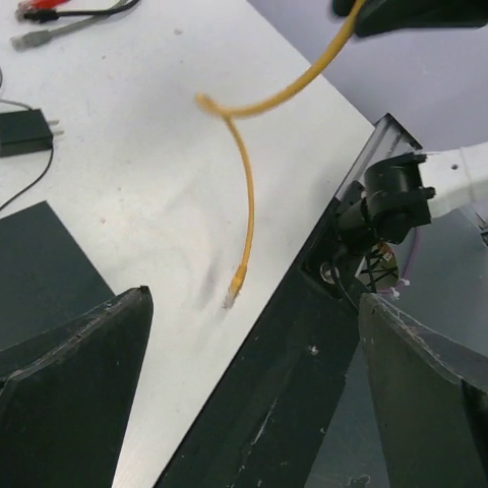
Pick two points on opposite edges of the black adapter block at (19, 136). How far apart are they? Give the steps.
Actual size ≈ 4.1 cm
Opposite edges: (19, 111), (19, 154)
Size in the image = 154 - 111 = 43 px
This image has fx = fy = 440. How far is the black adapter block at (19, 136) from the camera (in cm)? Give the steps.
Distance = focal length * actual size / size in the image = 440 * 4.1 / 43 = 42.0 cm
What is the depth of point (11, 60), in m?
0.46
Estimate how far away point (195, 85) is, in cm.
58.7
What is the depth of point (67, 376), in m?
0.09
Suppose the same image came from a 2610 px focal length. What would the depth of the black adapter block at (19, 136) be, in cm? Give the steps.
Distance = focal length * actual size / size in the image = 2610 * 4.1 / 43 = 248.9 cm
